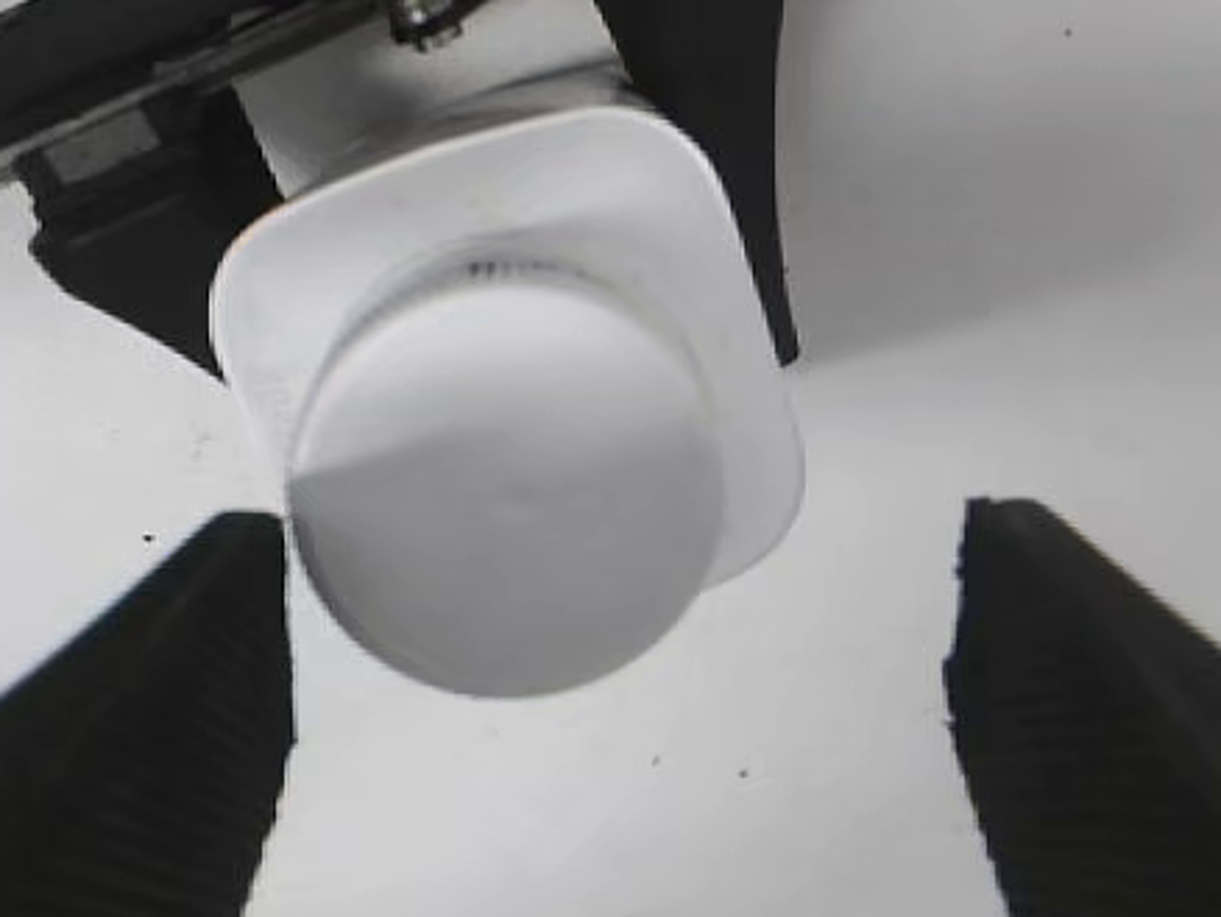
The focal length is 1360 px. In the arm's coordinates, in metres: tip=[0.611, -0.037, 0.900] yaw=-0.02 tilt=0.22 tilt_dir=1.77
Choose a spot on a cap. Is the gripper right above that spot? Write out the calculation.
Cap: pixel (511, 503)
Spot straight below the gripper: (626, 602)
Gap right in the picture ≈ -0.010 m
Gap up in the picture ≈ 0.009 m
Picture right, in the arm's axes = (cos(yaw), sin(yaw)) = (cos(-0.02), sin(-0.02)) = (1.000, -0.020)
Picture up, in the arm's axes = (-sin(yaw), cos(yaw)) = (0.020, 1.000)
Move = gap right · picture right + gap up · picture up = -0.010 · (1.000, -0.020) + 0.009 · (0.020, 1.000) = (-0.010, 0.009) m
New position = tip + move = (0.611, -0.037) + (-0.010, 0.009) = (0.601, -0.028) m
Distance to move = √((-0.010)² + 0.009²) = 0.013 m
Lined up (within 0.02 m)? 0.013 < 0.02, so yes
